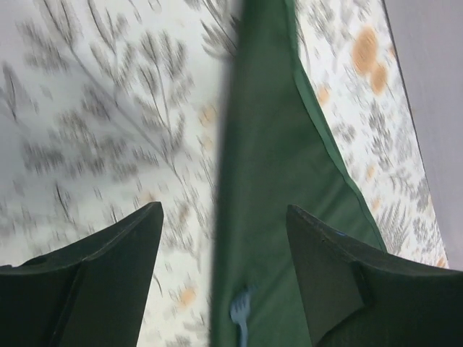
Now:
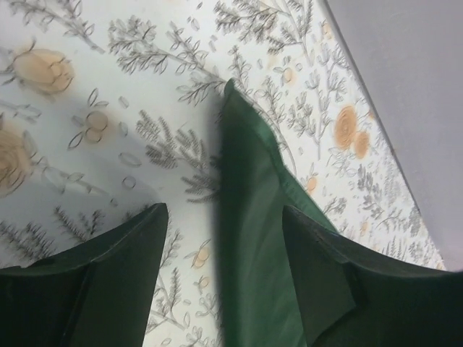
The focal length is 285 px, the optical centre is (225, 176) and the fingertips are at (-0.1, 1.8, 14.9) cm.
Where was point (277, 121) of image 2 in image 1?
[298, 10]
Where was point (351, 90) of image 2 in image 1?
[376, 14]
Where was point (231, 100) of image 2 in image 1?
out of view
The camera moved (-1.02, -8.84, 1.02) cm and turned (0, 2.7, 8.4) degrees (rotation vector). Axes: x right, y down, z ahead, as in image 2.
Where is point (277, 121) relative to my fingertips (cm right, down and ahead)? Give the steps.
Same point in image 1: (298, 10)
Lens distortion: small
With the camera's turn undone = (298, 10) rotated by (0, -2.7, -8.4) degrees = (259, 4)
Parallax in y = 4 - 121 = -117 px
Pixels from centre = 4 - 176 = -172 px
Depth = (focal length * move down - pixels from centre * move ahead) / parallax = (285 * (-8.84) - (-172) * 1.02) / (-117) = (-2519.4 - (-175.44)) / (-117) = -2343.96 / (-117) = 20.0 cm
Right of the camera = (x - centre x) * depth / focal length = (277 - 225) * 20.0 / 285 = 3.6 cm
Down from the camera = (y - centre y) * depth / focal length = (121 - 176) * 20.0 / 285 = -3.9 cm
From the fingertips = (right, down, depth) - fingertips = (3.6, -3.9, 20.0) - (-0.1, 1.8, 14.9) = (3.7, -5.7, 5.1) cm
Between the fingers? no
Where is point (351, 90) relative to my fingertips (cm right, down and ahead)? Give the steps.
Same point in image 1: (376, 14)
Lens distortion: small
With the camera's turn undone = (376, 14) rotated by (0, -2.7, -8.4) degrees = (335, -1)
Parallax in y = -1 - 90 = -91 px
Pixels from centre = -1 - 176 = -177 px
Depth = (focal length * move down - pixels from centre * move ahead) / parallax = (285 * (-8.84) - (-177) * 1.02) / (-91) = (-2519.4 - (-180.54)) / (-91) = -2338.86 / (-91) = 25.7 cm
Right of the camera ~ 11.5 cm
Down from the camera ~ -7.9 cm
From the fingertips = (right, down, depth) - fingertips = (11.5, -7.9, 25.7) - (-0.1, 1.8, 14.9) = (11.6, -9.7, 10.8) cm
Between the fingers? no
